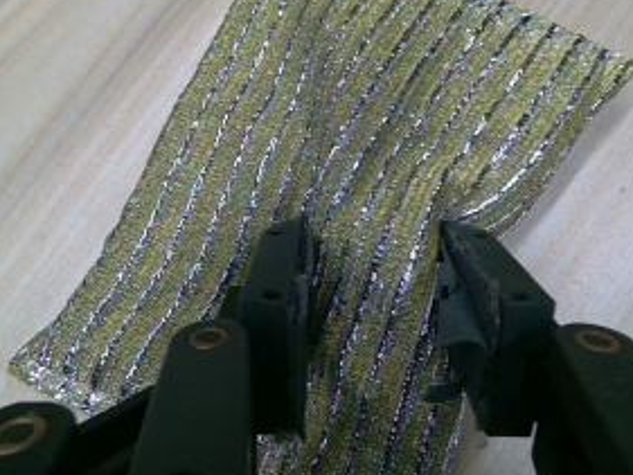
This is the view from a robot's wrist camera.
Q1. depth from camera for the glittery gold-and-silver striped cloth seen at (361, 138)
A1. 9.9 centimeters

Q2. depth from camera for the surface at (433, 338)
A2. 9.0 centimeters

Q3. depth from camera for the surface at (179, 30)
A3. 13.2 centimeters

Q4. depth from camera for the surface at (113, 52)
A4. 13.2 centimeters

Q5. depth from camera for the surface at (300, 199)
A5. 9.9 centimeters

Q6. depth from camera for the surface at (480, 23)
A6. 10.0 centimeters

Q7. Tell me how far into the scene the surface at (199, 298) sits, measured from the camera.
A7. 9.9 centimeters

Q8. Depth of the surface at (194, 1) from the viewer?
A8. 13.3 centimeters

